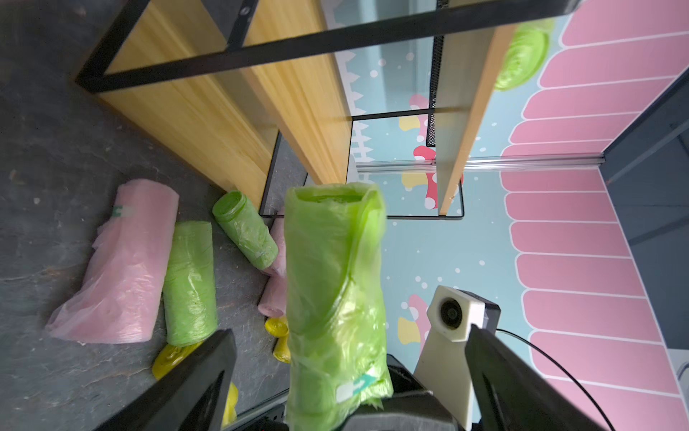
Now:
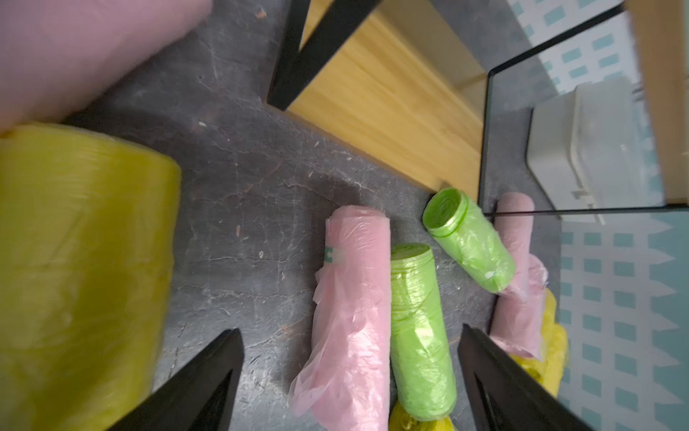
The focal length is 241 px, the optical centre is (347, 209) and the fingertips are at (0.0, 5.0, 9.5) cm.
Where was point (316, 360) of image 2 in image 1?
[88, 290]
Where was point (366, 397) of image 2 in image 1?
[136, 309]
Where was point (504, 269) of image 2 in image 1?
[268, 252]
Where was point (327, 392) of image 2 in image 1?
[96, 311]
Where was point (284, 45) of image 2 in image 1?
[100, 46]
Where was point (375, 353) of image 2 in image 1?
[150, 280]
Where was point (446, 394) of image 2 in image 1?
[207, 323]
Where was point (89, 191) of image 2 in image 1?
out of view
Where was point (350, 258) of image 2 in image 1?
[138, 213]
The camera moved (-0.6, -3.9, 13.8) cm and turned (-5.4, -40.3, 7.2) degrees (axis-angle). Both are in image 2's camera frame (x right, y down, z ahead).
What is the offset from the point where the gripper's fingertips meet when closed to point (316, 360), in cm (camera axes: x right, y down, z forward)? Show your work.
In image 1: (88, 290)
Lens distortion: small
With the camera's turn undone = (88, 290) rotated by (5.4, 40.3, -7.2) degrees = (327, 257)
Shift in y = 257 - 360 = -103 px
Pixels from centre = 257 - 209 = 48 px
Depth = (focal length * move down - pixels from centre * move ahead) / shift = (241 * (-3.9) - 48 * 13.8) / (-103) = (-939.9 - 662.4) / (-103) = -1602.3 / (-103) = 15.6 cm
Right of the camera ~ -2.0 cm
Down from the camera ~ 9.2 cm
From the fingertips = (right, down, depth) - fingertips = (-2.0, 9.2, 15.6) - (0.0, 5.0, 9.5) = (-2.0, 4.2, 6.1) cm
Would the fingertips close on that exact spot? no
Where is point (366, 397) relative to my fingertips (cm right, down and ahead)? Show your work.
In image 1: (136, 309)
Lens distortion: small
With the camera's turn undone = (136, 309) rotated by (5.4, 40.3, -7.2) degrees = (354, 272)
Shift in y = 272 - 397 = -125 px
Pixels from centre = 272 - 209 = 63 px
Depth = (focal length * move down - pixels from centre * move ahead) / shift = (241 * (-3.9) - 63 * 13.8) / (-125) = (-939.9 - 869.4) / (-125) = -1809.3 / (-125) = 14.5 cm
Right of the camera ~ 1.2 cm
Down from the camera ~ 10.6 cm
From the fingertips = (right, down, depth) - fingertips = (1.2, 10.6, 14.5) - (0.0, 5.0, 9.5) = (1.2, 5.6, 5.0) cm
Would the fingertips close on that exact spot? no
